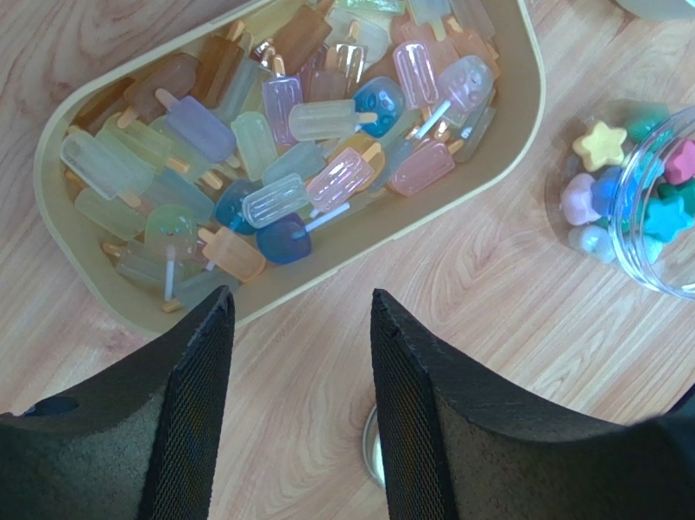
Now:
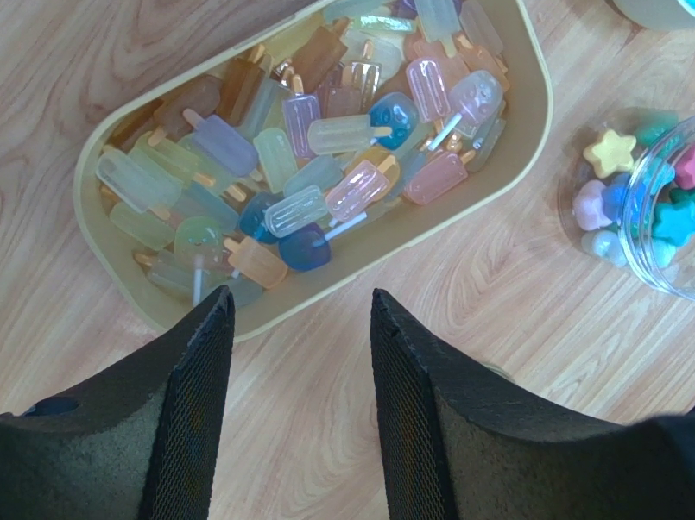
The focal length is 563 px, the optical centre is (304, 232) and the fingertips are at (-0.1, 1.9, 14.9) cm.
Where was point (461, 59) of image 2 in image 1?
[450, 43]
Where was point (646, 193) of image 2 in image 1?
[637, 187]
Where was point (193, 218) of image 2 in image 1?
[166, 206]
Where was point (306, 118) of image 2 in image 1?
[288, 102]
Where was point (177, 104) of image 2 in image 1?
[149, 83]
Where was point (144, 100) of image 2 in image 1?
[113, 76]
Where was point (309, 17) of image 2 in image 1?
out of view
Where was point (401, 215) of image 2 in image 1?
[386, 206]
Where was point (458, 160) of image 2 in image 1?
[445, 149]
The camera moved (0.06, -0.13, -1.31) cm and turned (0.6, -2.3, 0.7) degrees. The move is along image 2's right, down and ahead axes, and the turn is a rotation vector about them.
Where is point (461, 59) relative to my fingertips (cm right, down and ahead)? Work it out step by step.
In image 1: (450, 43)
Lens distortion: small
Corrected for the turn = (450, 43) rotated by (-0.6, 2.3, -0.7) degrees = (472, 46)
Shift in y = 46 - 59 = -13 px
Pixels from centre = 46 - 232 = -186 px
Depth = (focal length * move down - pixels from centre * move ahead) / shift = (563 * (-0.13) - (-186) * (-1.31)) / (-13) = (-73.19 - 243.66) / (-13) = -316.85 / (-13) = 24.4 cm
Right of the camera = (x - centre x) * depth / focal length = (461 - 304) * 24.4 / 563 = 6.8 cm
Down from the camera = (y - centre y) * depth / focal length = (59 - 232) * 24.4 / 563 = -7.5 cm
From the fingertips = (right, down, depth) - fingertips = (6.8, -7.5, 24.4) - (-0.1, 1.9, 14.9) = (6.9, -9.4, 9.5) cm
Between the fingers? no
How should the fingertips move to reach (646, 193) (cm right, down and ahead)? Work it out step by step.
In image 1: (637, 187)
Lens distortion: small
Corrected for the turn = (637, 187) rotated by (-0.6, 2.3, -0.7) degrees = (667, 188)
Shift in x = 667 - 646 = 21 px
Pixels from centre = 667 - 304 = 363 px
Depth = (focal length * move right - pixels from centre * move ahead) / shift = (563 * 0.06 - 363 * (-1.31)) / 21 = (33.78 - (-475.53)) / 21 = 509.31 / 21 = 24.3 cm
Right of the camera = (x - centre x) * depth / focal length = (646 - 304) * 24.3 / 563 = 14.8 cm
Down from the camera = (y - centre y) * depth / focal length = (193 - 232) * 24.3 / 563 = -1.7 cm
From the fingertips = (right, down, depth) - fingertips = (14.8, -1.7, 24.3) - (-0.1, 1.9, 14.9) = (14.9, -3.6, 9.4) cm
Between the fingers? no
